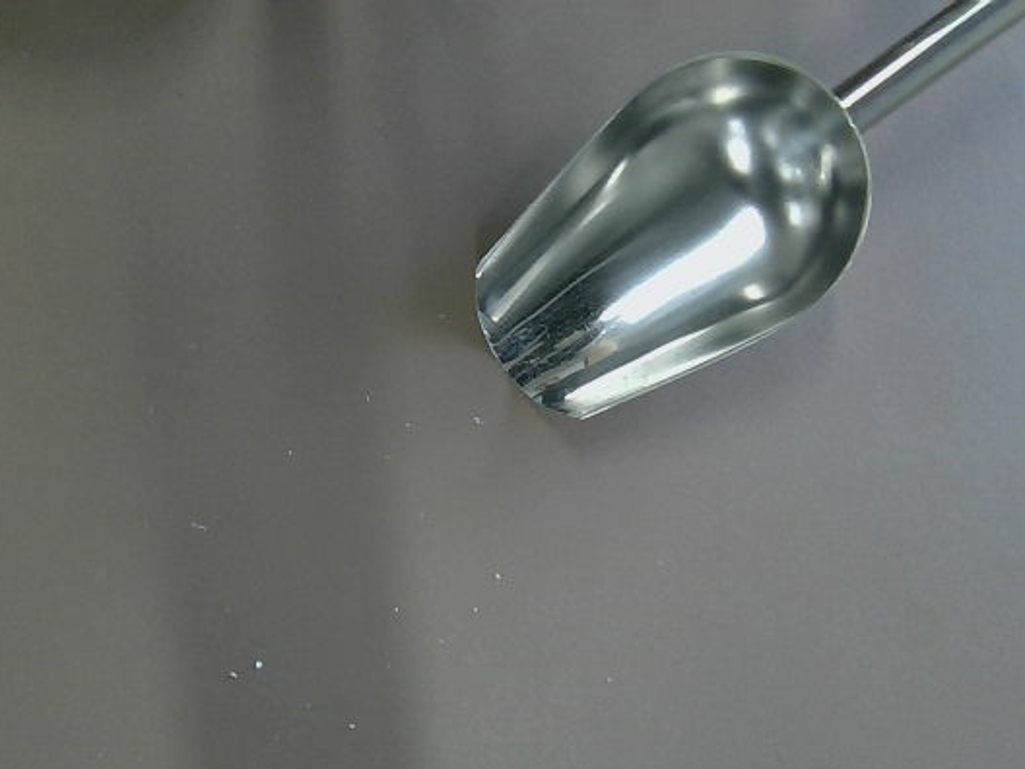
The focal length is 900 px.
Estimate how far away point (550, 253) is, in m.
0.33
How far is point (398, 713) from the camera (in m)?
0.36
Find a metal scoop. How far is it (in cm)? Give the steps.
Pixel: (678, 234)
Edge pixels: (662, 75), (847, 261)
Span in the image = sqrt((847 - 662)^2 + (261 - 75)^2) = 262 px
Physical span ≈ 9.2 cm
Distance from the camera = focal length * physical span / span in the image = 900 * 9.2 / 262 = 31.6 cm
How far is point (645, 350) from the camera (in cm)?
33.0
